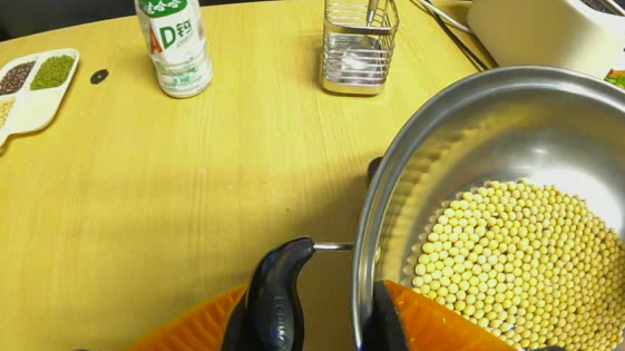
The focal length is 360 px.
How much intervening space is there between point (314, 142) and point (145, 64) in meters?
0.273

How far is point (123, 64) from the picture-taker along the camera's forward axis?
1.401 ft

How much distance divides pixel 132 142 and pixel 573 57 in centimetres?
50.2

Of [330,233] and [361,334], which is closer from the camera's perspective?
[361,334]

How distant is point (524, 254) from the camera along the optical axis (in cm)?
20.8

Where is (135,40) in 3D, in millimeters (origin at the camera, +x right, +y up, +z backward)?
(-272, 223, -456)

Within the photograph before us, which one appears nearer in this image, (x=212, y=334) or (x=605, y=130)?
(x=212, y=334)

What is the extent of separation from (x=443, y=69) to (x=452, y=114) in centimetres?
27.7

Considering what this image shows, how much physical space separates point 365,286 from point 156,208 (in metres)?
0.248

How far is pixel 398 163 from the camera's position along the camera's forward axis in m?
0.161

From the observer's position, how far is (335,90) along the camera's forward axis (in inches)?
15.23

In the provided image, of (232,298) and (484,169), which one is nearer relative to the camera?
(232,298)

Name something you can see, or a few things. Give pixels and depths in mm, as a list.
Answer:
- worktop (100, 217): 306 mm
- pot (547, 139): 221 mm

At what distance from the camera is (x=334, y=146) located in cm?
35.5

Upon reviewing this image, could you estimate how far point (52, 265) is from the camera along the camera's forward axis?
0.273 meters

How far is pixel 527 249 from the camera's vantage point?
0.210 m

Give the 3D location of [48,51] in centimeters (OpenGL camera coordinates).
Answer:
(-41.3, 19.8, -40.9)

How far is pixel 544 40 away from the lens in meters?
0.321
